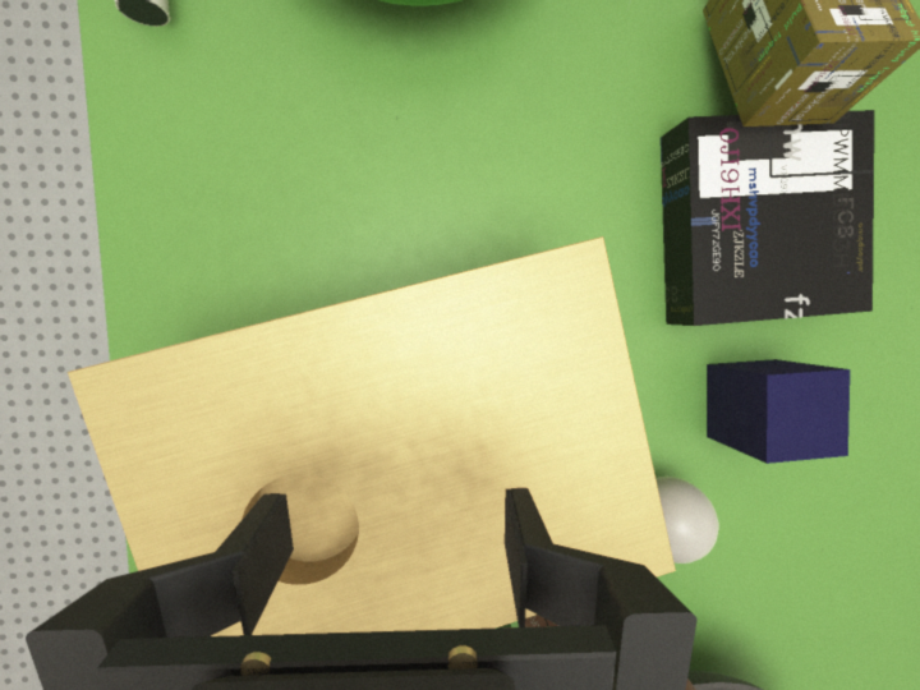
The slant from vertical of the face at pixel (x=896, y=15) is 69 degrees.
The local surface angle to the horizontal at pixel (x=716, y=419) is 90 degrees.
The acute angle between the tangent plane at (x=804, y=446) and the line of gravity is 90 degrees.
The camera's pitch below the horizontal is 83 degrees.
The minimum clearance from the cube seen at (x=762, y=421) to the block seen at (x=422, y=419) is 0.073 m.
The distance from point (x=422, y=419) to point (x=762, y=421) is 0.174 m.
